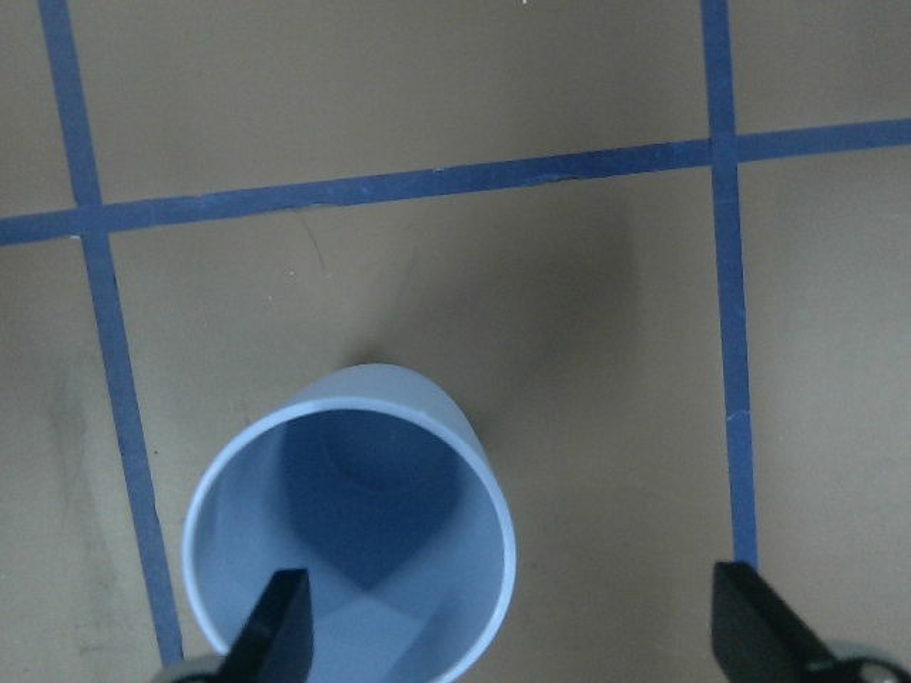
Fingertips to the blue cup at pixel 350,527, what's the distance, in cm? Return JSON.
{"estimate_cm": 9.3}
